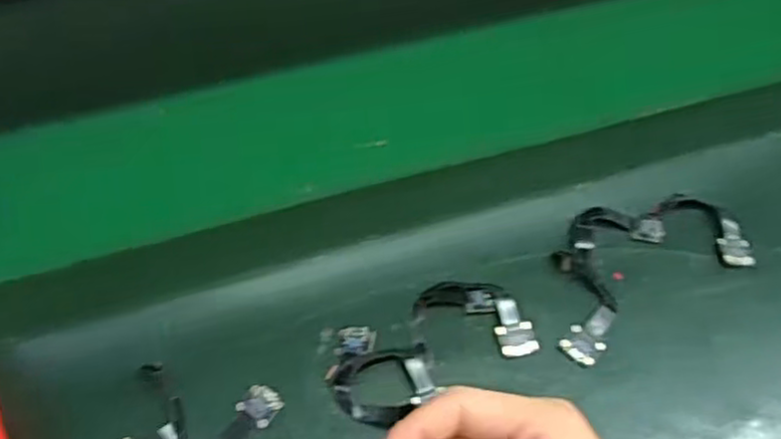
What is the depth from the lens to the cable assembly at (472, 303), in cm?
43.9
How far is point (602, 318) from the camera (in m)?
0.459
